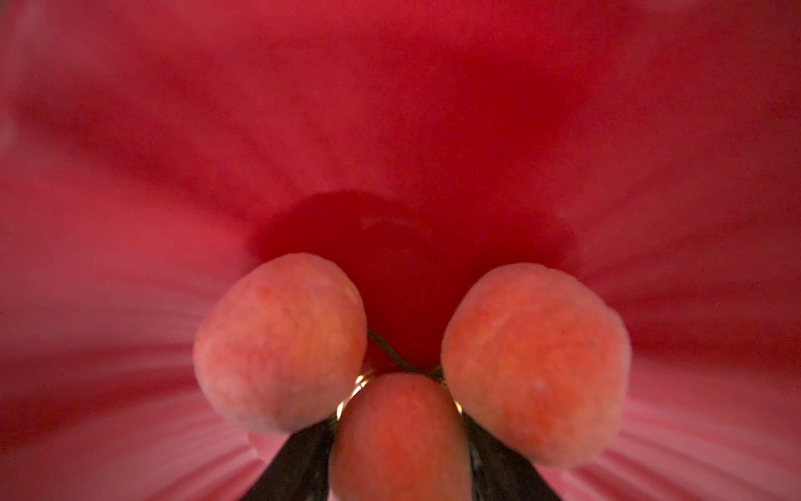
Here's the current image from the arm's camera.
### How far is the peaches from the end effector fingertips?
I'd put it at 0.05 m.

